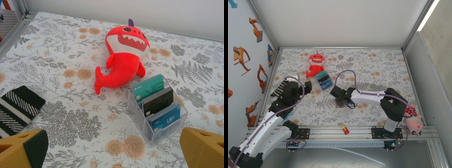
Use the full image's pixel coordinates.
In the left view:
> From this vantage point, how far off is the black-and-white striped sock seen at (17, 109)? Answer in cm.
Its depth is about 29.0 cm.
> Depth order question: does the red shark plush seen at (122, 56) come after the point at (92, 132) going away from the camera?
yes
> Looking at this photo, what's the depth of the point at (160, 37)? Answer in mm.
It's about 534 mm away.
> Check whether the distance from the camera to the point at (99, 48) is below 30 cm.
no
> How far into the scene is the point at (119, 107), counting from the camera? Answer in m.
The point at (119, 107) sits about 0.339 m away.
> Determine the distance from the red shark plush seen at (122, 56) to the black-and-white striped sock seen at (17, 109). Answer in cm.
Roughly 26.5 cm.
